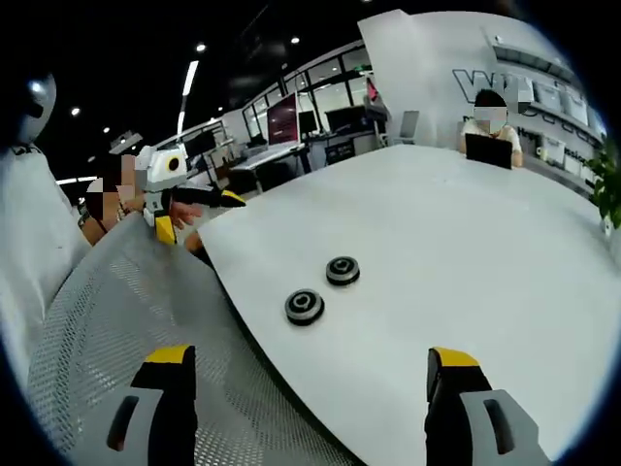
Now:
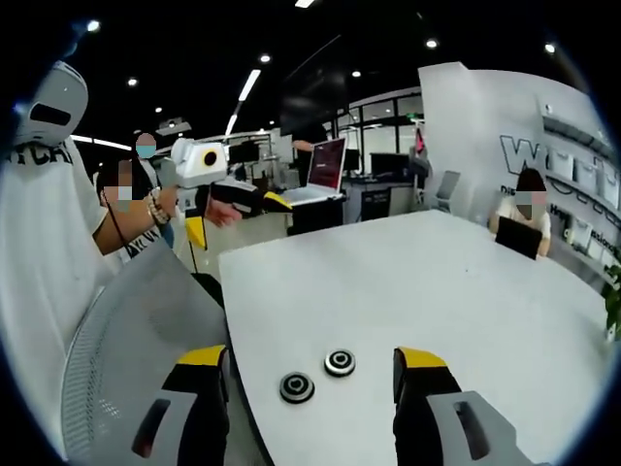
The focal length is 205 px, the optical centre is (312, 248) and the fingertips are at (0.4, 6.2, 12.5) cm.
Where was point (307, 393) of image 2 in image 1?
[316, 308]
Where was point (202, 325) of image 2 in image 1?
[191, 282]
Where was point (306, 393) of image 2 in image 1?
[315, 308]
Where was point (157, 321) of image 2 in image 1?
[141, 280]
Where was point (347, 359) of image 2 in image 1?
[349, 264]
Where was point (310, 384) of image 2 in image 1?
[317, 298]
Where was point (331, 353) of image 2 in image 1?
[330, 263]
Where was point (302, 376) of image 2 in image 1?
[307, 291]
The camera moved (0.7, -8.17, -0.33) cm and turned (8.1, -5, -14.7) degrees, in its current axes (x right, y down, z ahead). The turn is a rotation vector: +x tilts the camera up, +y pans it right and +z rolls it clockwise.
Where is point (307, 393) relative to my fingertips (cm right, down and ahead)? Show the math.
Match in image 1: (316, 308)
Lens distortion: too large to triangulate
Estimated depth: about 20.3 cm
Right of the camera: about -0.6 cm
Down from the camera: about 17.5 cm
From the fingertips = (right, down, depth) - fingertips = (-0.6, 17.5, 20.3) - (0.4, 6.2, 12.5) = (-1.0, 11.3, 7.8) cm
Between the fingers? no
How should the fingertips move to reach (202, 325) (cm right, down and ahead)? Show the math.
Match in image 1: (191, 282)
Lens distortion: too large to triangulate
Estimated depth: about 28.9 cm
Right of the camera: about -18.3 cm
Down from the camera: about 12.9 cm
From the fingertips = (right, down, depth) - fingertips = (-18.3, 12.9, 28.9) - (0.4, 6.2, 12.5) = (-18.7, 6.7, 16.4) cm
Between the fingers? no
